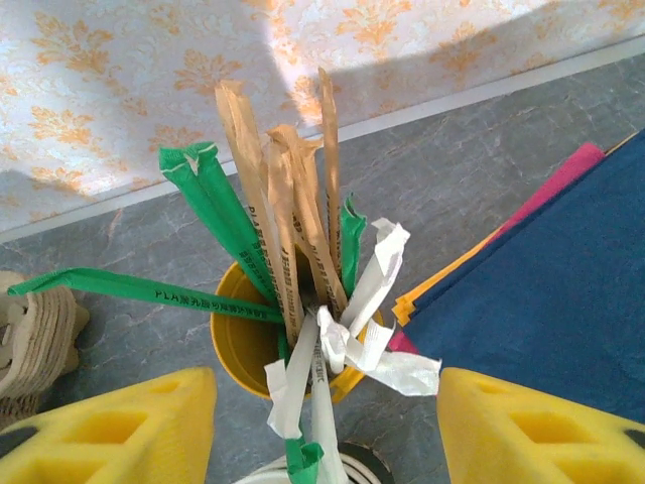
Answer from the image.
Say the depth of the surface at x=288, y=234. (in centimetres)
16.4 centimetres
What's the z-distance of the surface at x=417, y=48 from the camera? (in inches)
13.4 inches
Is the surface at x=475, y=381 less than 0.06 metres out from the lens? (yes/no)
no
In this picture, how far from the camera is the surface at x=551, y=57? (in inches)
15.0 inches
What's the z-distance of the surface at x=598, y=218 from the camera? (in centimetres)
25.2 centimetres
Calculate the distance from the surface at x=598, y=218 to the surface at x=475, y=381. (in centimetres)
22.7 centimetres
